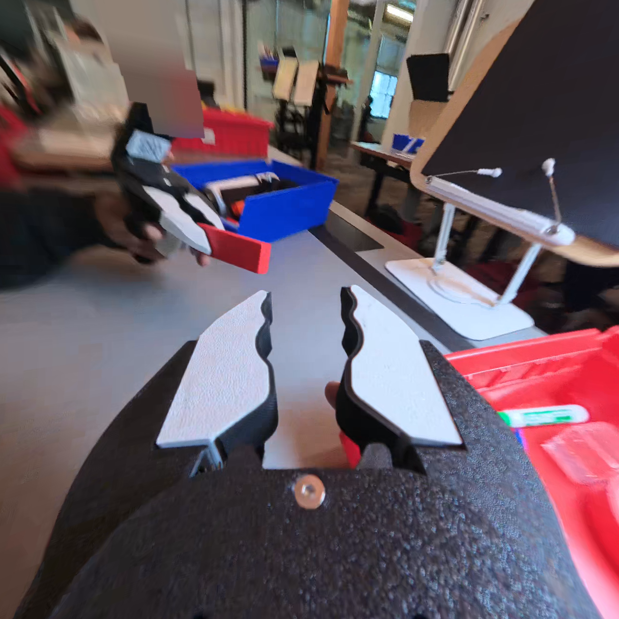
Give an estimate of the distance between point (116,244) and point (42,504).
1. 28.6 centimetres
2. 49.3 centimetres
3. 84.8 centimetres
1.
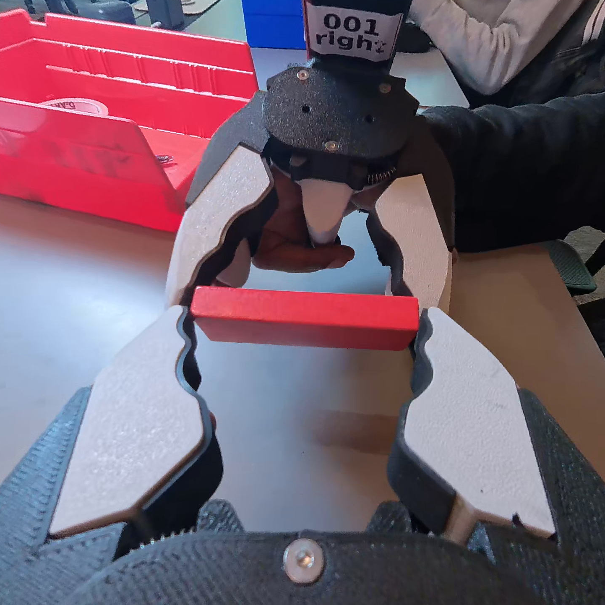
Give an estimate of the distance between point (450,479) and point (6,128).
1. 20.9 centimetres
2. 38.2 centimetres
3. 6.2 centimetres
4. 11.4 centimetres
2.
